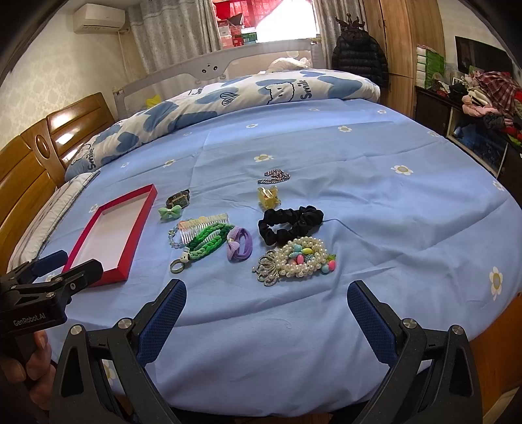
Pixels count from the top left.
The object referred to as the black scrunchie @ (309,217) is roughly 82 millimeters long.
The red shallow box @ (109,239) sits 352 millimeters from the camera.
